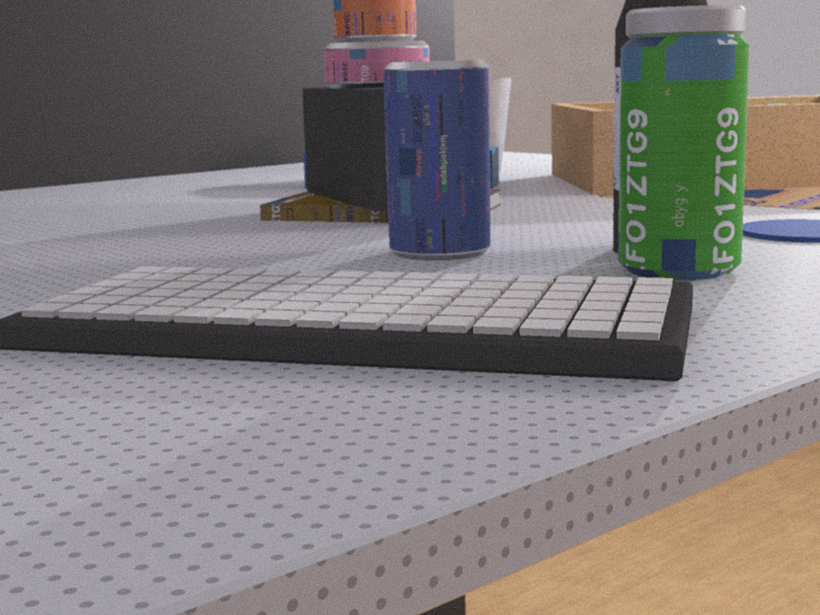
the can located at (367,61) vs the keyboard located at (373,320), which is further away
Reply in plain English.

The can is deeper.

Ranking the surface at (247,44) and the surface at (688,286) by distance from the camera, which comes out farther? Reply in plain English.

the surface at (247,44)

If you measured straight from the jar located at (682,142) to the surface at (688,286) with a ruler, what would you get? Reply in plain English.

The distance is about 0.102 m.

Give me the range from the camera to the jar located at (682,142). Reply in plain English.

The jar located at (682,142) sits about 0.593 m away.

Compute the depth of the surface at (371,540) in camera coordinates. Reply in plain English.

The surface at (371,540) sits about 0.294 m away.

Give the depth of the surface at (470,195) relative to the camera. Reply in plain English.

Close to 0.691 m.

